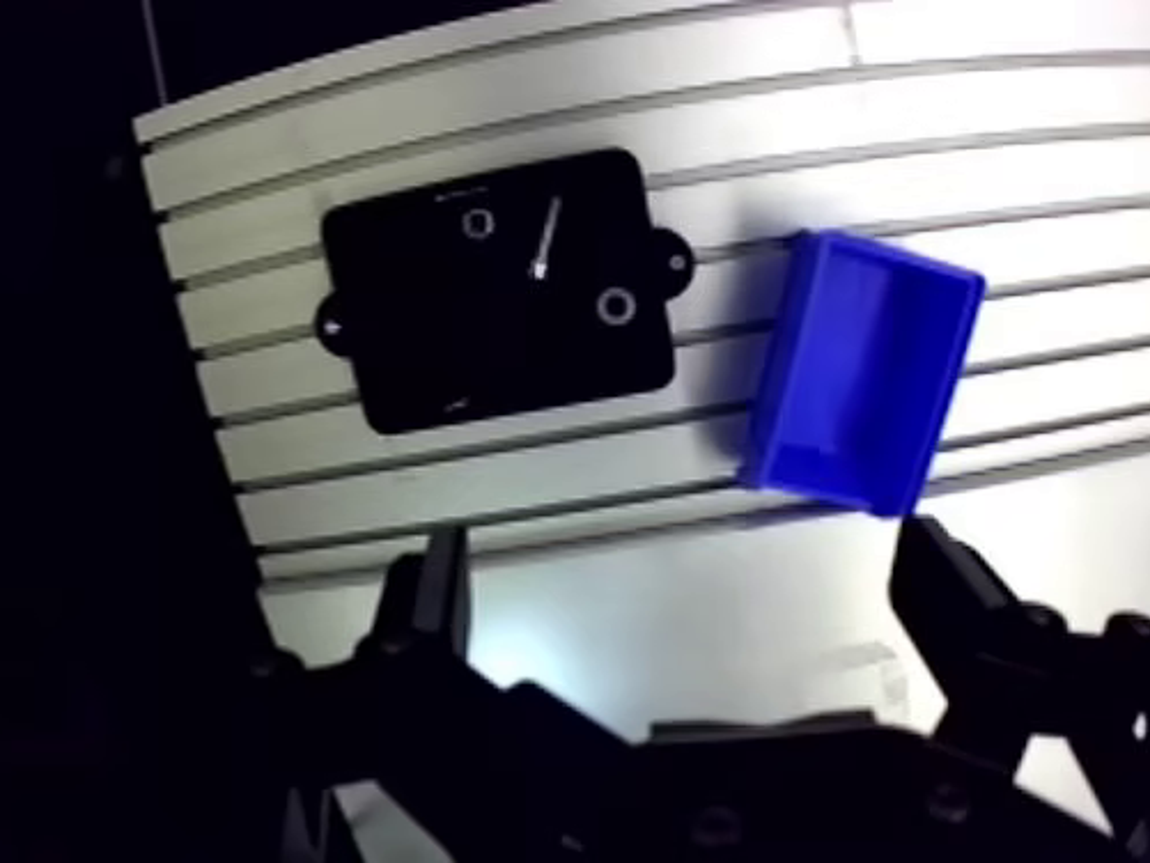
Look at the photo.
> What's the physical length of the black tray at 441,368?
approx. 24.2 centimetres
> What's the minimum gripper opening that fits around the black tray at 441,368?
approx. 15.2 centimetres
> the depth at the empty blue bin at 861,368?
approx. 53.8 centimetres
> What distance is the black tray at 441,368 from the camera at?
approx. 55.3 centimetres
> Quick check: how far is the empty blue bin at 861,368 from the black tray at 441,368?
approx. 26.9 centimetres
